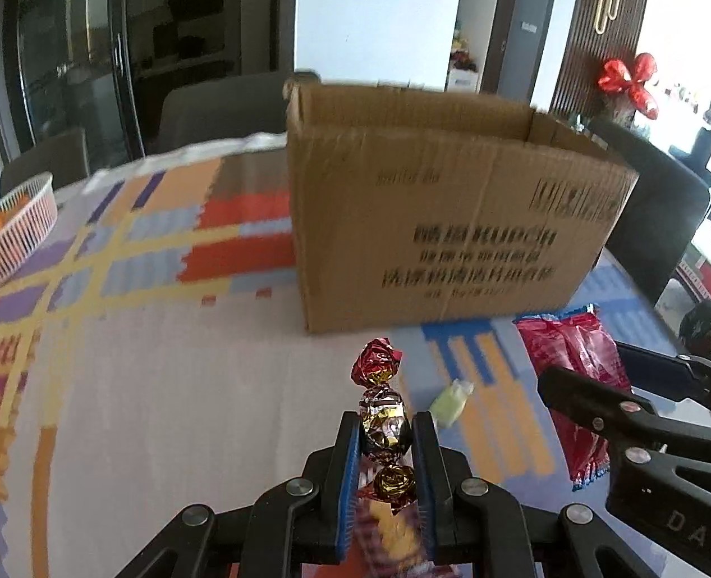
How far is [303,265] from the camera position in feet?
0.670

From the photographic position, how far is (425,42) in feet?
3.589

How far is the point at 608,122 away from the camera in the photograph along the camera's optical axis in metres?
0.601

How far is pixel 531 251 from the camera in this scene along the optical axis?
0.218 metres

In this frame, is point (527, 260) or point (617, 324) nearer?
point (527, 260)

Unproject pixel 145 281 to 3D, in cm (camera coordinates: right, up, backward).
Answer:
(-21.2, 1.4, -30.2)

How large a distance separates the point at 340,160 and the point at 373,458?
0.131 m

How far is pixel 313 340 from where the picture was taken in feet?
0.831

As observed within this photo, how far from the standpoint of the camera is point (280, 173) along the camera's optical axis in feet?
1.530

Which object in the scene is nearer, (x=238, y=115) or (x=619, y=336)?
(x=619, y=336)

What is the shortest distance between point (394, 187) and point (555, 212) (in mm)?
109

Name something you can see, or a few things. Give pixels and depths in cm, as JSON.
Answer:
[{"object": "foil-wrapped candy", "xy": [383, 425], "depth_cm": 10.6}, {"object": "open cardboard box", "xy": [446, 223], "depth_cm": 19.4}, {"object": "patterned tablecloth", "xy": [110, 403], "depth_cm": 20.6}]

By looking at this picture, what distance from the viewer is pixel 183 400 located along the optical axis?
213 mm

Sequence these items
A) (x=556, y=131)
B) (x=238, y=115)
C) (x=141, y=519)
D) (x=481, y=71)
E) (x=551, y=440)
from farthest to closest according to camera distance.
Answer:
(x=481, y=71) > (x=238, y=115) > (x=556, y=131) > (x=551, y=440) > (x=141, y=519)

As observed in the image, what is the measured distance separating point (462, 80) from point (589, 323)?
3672 millimetres

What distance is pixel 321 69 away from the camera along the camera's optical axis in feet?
3.733

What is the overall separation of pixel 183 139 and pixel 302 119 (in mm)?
535

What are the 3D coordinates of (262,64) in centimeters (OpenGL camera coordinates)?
(-41.2, 96.9, -121.2)
